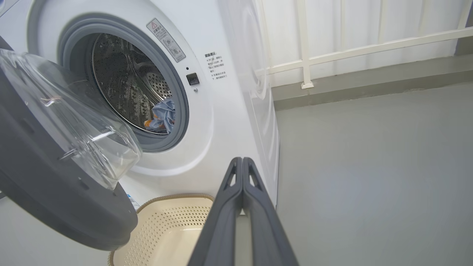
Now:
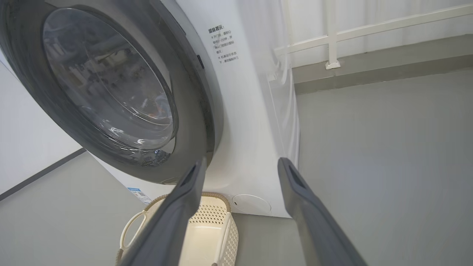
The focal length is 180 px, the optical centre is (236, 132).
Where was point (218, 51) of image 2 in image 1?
[211, 71]
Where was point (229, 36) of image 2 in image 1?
[220, 60]
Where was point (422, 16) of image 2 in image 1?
[379, 45]
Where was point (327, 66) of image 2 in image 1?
[302, 86]
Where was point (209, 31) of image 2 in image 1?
[205, 55]
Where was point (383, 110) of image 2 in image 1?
[349, 123]
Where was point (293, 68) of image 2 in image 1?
[273, 87]
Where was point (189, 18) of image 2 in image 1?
[190, 45]
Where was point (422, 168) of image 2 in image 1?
[380, 170]
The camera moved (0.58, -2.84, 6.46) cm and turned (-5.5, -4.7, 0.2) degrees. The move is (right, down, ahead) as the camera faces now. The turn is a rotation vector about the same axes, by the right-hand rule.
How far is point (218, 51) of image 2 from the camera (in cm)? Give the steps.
Match in image 1: (211, 71)
Lens distortion: small
With the camera's turn undone = (211, 71) rotated by (5.5, 4.7, -0.2) degrees = (225, 52)
Shift in x = 225 - 218 = 7 px, too small to triangulate
Depth by eye ≈ 23.6 cm
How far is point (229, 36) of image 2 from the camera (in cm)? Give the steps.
Match in image 1: (220, 60)
Lens distortion: small
With the camera's turn undone = (220, 60) rotated by (5.5, 4.7, -0.2) degrees = (234, 39)
Shift in x = 234 - 229 = 5 px, too small to triangulate
Depth by eye ≈ 22.1 cm
